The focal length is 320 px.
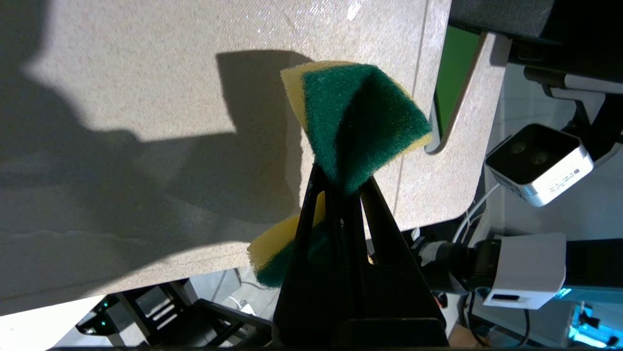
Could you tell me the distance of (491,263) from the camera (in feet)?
1.430

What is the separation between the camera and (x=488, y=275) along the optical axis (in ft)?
1.410

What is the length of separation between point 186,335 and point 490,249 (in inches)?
24.22

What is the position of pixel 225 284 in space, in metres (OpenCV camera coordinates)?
(-0.295, 0.356, 1.085)

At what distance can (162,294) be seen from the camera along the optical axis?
83.1cm

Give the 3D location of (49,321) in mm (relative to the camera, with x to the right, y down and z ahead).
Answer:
(-192, 102, 230)

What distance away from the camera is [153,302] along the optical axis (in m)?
0.804

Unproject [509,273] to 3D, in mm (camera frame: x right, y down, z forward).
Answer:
(259, 121, 412)

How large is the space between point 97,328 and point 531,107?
50.98 inches

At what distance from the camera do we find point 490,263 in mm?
437

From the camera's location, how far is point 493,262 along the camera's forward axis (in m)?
0.435

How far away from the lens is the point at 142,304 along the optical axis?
2.570 ft

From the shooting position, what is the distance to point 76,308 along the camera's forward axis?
0.240 meters

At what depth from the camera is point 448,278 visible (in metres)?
0.480
